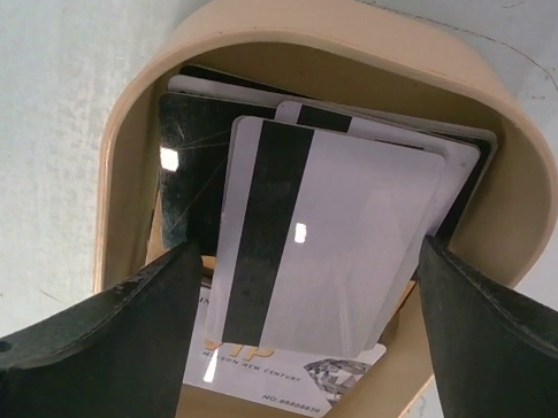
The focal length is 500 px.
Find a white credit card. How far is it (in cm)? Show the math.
Position in the image: (328, 191)
Edges: (220, 226), (403, 259)
Apparent span = sqrt((403 - 220)^2 + (259 - 226)^2) = 186 px
Actual span: about 5.4 cm
Distance from the camera = focal length * actual span / apparent span = 500 * 5.4 / 186 = 14.5 cm
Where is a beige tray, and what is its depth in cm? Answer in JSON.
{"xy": [287, 36], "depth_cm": 8.7}
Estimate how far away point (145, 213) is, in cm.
13.9
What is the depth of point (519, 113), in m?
0.096
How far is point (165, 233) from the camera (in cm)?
14.7
